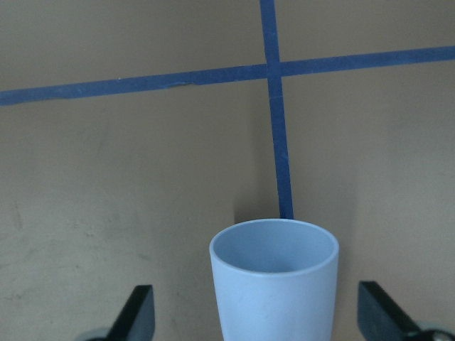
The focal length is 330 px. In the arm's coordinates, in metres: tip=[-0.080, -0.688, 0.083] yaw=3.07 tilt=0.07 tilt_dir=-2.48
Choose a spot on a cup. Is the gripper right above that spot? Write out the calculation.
Cup: pixel (275, 266)
Where the gripper would land: (250, 277)
Error right in the image ≈ 0.024 m
Error up in the image ≈ -0.014 m (measured parallel to the ground, though from here the point appears above the landing spot)
Image right, in the arm's axes = (cos(yaw), sin(yaw)) = (cos(3.07), sin(3.07)) = (-0.997, 0.072)
Image up, in the arm's axes = (-sin(yaw), cos(yaw)) = (-0.072, -0.997)
Move = error right × image right + error up × image up = 0.024 × (-0.997, 0.072) + (-0.014) × (-0.072, -0.997) = (-0.023, 0.016) m
New position = tip + move = (-0.080, -0.688) + (-0.023, 0.016) = (-0.103, -0.672) m
Distance to move = √((-0.023)² + 0.016²) = 0.028 m
Lined up (within 0.02 m)? 0.028 ≥ 0.02, so no
